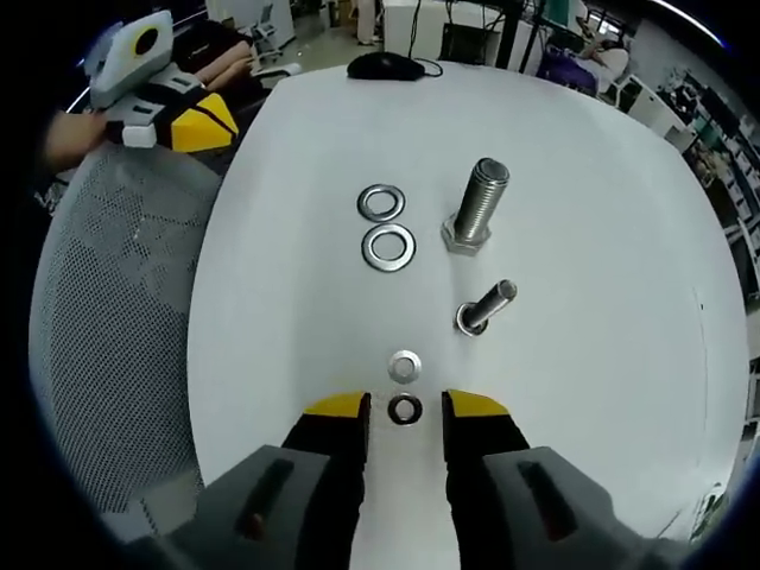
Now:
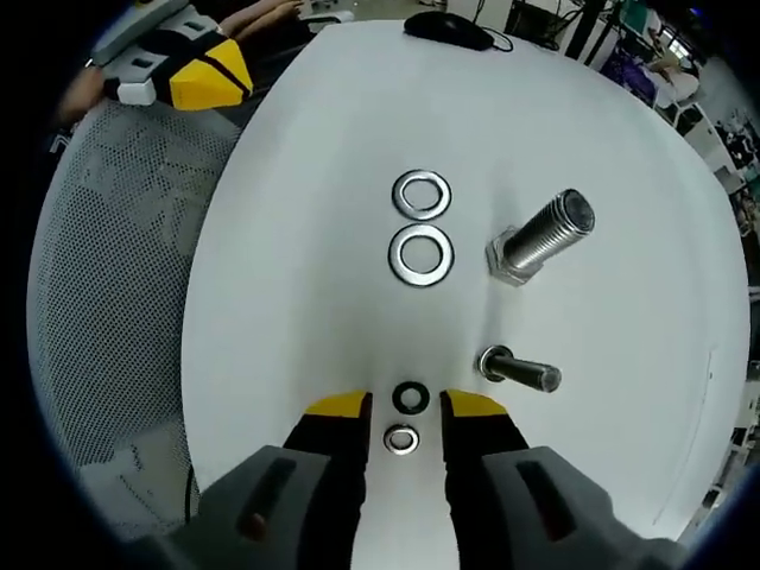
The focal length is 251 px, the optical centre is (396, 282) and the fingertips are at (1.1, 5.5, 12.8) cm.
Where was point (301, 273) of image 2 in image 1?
[291, 281]
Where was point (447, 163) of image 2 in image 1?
[397, 175]
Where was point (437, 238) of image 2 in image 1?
[400, 231]
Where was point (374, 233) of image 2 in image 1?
[347, 237]
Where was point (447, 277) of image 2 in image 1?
[413, 259]
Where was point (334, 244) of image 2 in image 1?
[316, 252]
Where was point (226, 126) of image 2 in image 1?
[208, 174]
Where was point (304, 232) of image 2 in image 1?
[290, 247]
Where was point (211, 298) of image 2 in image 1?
[212, 323]
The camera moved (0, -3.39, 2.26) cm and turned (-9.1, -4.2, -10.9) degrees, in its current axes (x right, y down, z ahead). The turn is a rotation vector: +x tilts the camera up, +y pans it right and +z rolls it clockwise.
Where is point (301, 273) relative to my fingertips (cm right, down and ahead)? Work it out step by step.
Match in image 1: (291, 281)
Lens distortion: small
With the camera's turn undone = (291, 281) rotated by (9.1, 4.2, 10.9) degrees = (316, 223)
Disparity in y = 223 - 273 = -50 px
Pixels from centre = 223 - 282 = -59 px
Depth = (focal length × move down - pixels from centre × move ahead) / disparity = (251 × (-3.39) - (-59) × 2.26) / (-50) = (-850.89 - (-133.34)) / (-50) = -717.55 / (-50) = 14.4 cm
Right of the camera ≈ -5.8 cm
Down from the camera ≈ -0.5 cm
Offset = (right, down, depth) - fingertips = (-5.8, -0.5, 14.4) - (1.1, 5.5, 12.8) = (-6.9, -6.0, 1.6) cm
Would the fingertips close on that exact spot? no
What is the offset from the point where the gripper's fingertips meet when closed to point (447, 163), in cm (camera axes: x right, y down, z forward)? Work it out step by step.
Match in image 1: (397, 175)
Lens distortion: small
With the camera's turn undone = (397, 175) rotated by (9.1, 4.2, 10.9) degrees = (442, 128)
Disparity in y = 128 - 163 = -35 px
Pixels from centre = 128 - 282 = -154 px
Depth = (focal length × move down - pixels from centre × move ahead) / disparity = (251 × (-3.39) - (-154) × 2.26) / (-35) = (-850.89 - (-348.04)) / (-35) = -502.85 / (-35) = 14.4 cm
Right of the camera ≈ 3.2 cm
Down from the camera ≈ -7.6 cm
Offset = (right, down, depth) - fingertips = (3.2, -7.6, 14.4) - (1.1, 5.5, 12.8) = (2.1, -13.1, 1.6) cm
Would the fingertips close on that exact spot? no
